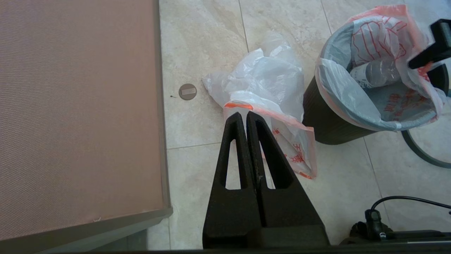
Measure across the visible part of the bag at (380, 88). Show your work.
Real span ≈ 25.4 cm
Endpoints: (356, 15), (394, 130)
Apparent span = √((394 - 356)² + (130 - 15)²) = 121 px
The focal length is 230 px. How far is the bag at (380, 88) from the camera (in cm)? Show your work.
Distance = focal length × real span / apparent span = 230 × 25.4 / 121 = 48.3 cm
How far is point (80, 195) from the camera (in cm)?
31.9
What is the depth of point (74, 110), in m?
0.324
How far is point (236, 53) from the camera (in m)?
0.788
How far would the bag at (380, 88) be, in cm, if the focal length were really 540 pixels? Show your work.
Distance = focal length × real span / apparent span = 540 × 25.4 / 121 = 113.4 cm
